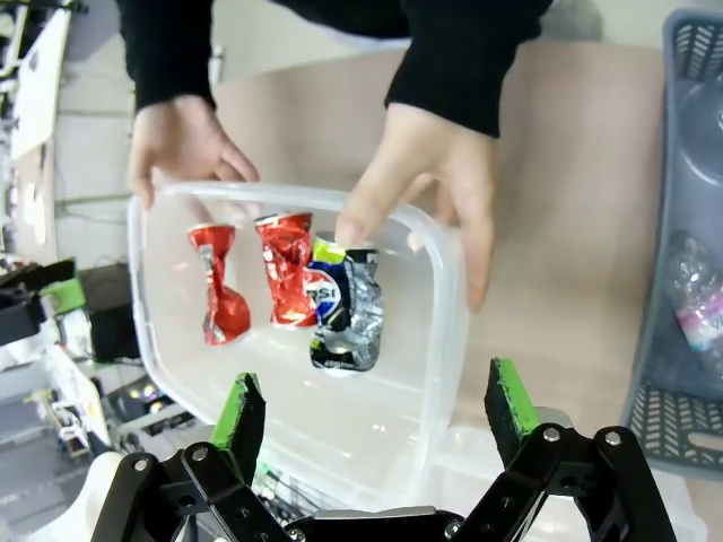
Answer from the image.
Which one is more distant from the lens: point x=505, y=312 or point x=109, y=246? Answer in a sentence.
Point x=109, y=246 is more distant.
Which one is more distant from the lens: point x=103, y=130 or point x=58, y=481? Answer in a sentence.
Point x=58, y=481 is more distant.
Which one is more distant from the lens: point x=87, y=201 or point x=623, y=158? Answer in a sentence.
Point x=87, y=201 is more distant.
